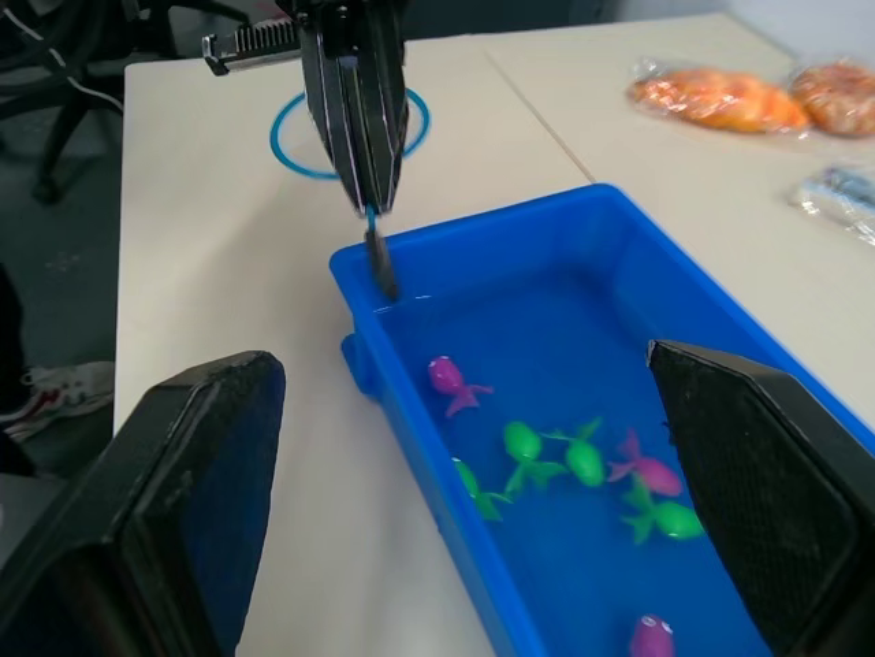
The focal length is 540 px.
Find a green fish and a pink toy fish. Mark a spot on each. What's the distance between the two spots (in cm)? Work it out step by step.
Green fish: at (524, 445), depth ≈ 28.0 cm
Pink toy fish: at (445, 375), depth ≈ 30.2 cm
Gap across the image ≈ 5.3 cm
Depth gap = 30.2 − 28.0 = 2.2 cm
Total distance = √(gap across the image² + depth gap²) = √(5.3² + 2.2²) = 5.7 cm
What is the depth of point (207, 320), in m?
0.35
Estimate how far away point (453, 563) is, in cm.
25.6
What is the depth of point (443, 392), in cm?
30.5
